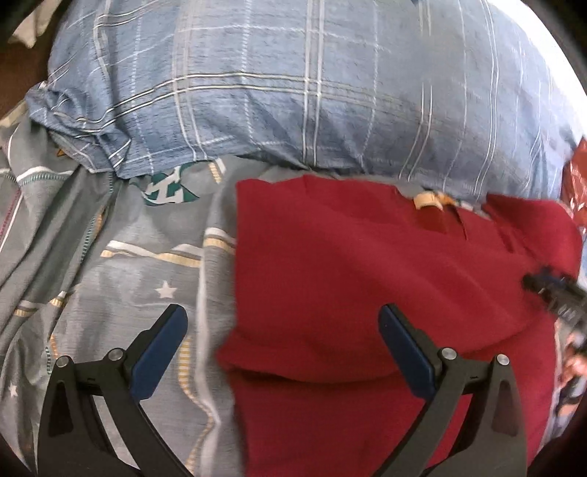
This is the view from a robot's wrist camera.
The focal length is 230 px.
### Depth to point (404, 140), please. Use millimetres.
226 millimetres

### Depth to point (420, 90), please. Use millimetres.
182 millimetres

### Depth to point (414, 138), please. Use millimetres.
219 millimetres

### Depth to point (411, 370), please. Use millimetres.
74 millimetres

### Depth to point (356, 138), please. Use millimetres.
236 millimetres

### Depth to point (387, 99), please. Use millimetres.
193 millimetres

